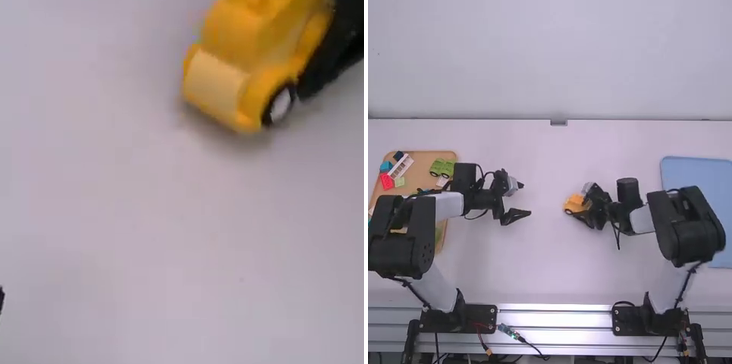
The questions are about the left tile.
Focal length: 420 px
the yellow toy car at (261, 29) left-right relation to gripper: Right.
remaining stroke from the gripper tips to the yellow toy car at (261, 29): 12.2 centimeters.
